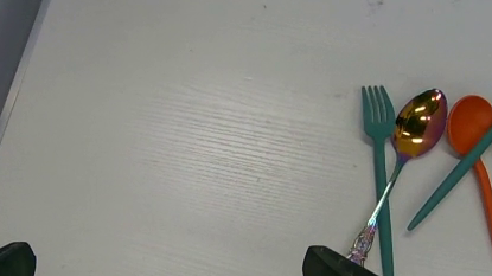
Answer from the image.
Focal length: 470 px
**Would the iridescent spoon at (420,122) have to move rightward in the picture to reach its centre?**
no

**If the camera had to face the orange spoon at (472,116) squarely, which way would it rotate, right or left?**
right

